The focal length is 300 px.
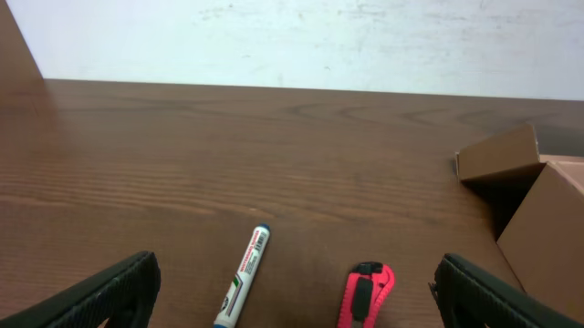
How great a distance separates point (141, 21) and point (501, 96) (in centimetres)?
69.1

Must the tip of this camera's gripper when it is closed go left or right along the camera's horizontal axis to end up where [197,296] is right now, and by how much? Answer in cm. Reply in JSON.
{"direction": "left", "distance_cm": 7.9}

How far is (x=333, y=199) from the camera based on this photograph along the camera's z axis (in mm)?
338

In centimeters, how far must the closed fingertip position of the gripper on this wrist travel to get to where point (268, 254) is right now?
19.0

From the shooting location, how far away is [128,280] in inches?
3.23

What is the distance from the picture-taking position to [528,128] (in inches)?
9.94

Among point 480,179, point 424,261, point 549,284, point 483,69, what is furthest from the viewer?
point 483,69

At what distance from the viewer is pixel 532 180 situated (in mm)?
286

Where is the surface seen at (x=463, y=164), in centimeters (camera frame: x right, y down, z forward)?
(20.8, 0.0, 36.3)

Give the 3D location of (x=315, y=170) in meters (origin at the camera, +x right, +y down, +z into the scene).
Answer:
(0.027, 0.008, 0.380)

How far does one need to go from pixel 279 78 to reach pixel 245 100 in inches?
3.39

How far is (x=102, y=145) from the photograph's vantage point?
1.381 feet

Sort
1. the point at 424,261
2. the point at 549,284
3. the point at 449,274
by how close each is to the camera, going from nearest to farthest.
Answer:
the point at 449,274
the point at 549,284
the point at 424,261

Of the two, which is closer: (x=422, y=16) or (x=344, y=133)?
(x=344, y=133)

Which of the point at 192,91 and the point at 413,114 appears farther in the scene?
the point at 192,91

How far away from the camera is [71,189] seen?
34.5cm

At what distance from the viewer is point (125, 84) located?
0.60 metres

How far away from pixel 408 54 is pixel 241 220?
43.0cm

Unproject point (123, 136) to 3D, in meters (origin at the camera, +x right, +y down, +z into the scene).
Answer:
(-0.255, -0.042, 0.440)

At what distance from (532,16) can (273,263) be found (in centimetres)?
57.4

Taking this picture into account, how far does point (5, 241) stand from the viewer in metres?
0.28

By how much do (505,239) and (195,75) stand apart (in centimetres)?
56.1

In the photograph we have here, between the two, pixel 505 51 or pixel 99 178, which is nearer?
pixel 99 178

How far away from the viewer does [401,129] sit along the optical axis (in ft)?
1.54

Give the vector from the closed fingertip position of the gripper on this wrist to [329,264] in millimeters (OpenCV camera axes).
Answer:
(33, 58, 174)

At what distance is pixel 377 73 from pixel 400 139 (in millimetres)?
175

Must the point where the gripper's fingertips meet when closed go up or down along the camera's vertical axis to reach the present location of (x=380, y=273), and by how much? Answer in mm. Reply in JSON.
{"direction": "down", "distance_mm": 59}
